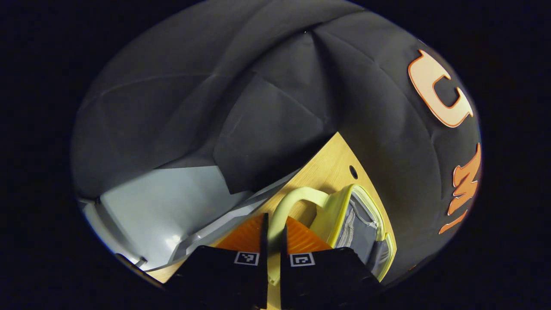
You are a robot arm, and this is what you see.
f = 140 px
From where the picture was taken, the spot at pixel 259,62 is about 42.4 cm away.
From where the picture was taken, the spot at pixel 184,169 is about 84.7 cm away.
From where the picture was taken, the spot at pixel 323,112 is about 52.4 cm away.
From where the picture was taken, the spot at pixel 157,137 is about 41.8 cm away.
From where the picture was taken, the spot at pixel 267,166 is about 77.0 cm away.
